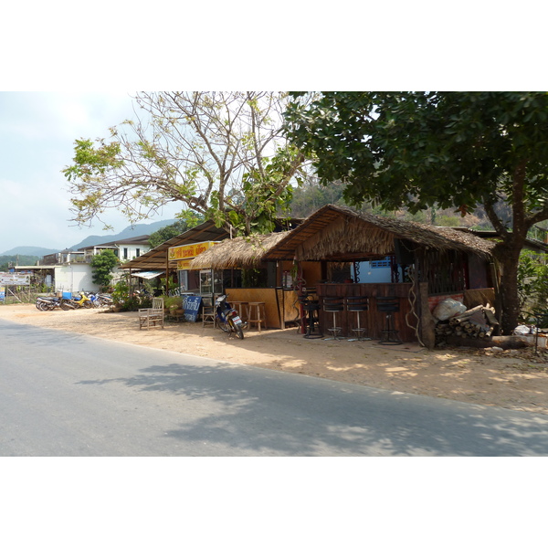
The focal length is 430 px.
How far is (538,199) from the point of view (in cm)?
1048

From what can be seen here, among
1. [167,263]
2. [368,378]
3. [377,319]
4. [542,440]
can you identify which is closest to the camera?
[542,440]

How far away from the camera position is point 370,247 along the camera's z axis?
10.5 meters

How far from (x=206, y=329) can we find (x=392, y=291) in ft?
23.2

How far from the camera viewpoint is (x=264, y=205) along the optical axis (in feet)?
50.9

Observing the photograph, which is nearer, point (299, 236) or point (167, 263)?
point (299, 236)

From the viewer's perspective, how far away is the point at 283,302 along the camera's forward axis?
14242 mm

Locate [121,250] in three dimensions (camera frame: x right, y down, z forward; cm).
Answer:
(-1809, -275, 5072)

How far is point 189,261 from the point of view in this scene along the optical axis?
60.7ft

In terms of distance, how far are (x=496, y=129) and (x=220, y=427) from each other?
6159mm

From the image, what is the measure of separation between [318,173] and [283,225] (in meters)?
9.72

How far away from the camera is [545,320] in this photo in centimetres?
1120

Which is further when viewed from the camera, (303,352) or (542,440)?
(303,352)

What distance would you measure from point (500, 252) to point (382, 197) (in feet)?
11.3

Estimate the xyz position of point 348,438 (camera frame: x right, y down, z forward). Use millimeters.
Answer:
(741, 1641, 4270)

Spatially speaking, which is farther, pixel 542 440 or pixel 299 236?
pixel 299 236

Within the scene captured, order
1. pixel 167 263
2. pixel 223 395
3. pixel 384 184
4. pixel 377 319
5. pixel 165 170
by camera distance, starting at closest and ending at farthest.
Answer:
pixel 223 395 → pixel 384 184 → pixel 377 319 → pixel 165 170 → pixel 167 263

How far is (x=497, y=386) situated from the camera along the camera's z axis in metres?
6.42

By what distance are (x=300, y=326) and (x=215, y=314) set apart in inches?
130

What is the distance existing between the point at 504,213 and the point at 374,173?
52.6 m

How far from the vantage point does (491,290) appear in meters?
13.8

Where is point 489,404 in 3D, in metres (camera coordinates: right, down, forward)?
(2.80, 1.70, 5.59)

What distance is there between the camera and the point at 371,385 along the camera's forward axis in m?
6.62
